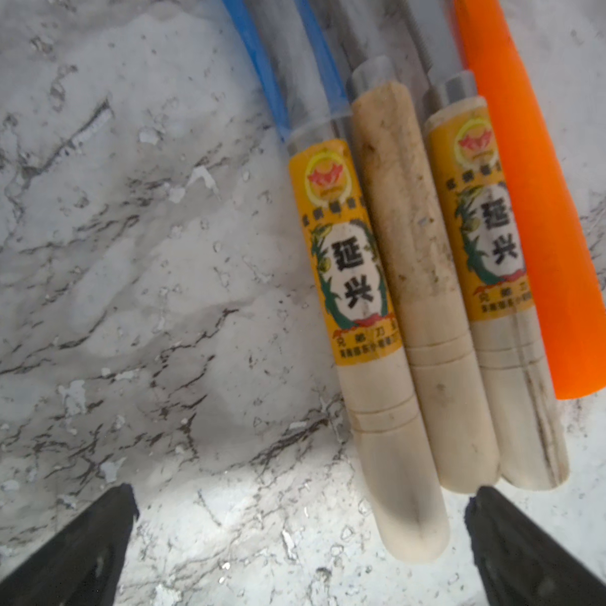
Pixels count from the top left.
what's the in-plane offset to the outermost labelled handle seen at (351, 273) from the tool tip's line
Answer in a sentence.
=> Shift it 0.02 m to the right and 0.05 m up.
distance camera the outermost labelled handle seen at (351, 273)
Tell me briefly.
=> 0.10 m from the camera.
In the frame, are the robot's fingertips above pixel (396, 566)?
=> Yes.
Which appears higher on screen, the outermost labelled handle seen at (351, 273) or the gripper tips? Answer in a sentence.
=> In the frame, the outermost labelled handle seen at (351, 273) appears higher than the gripper tips.
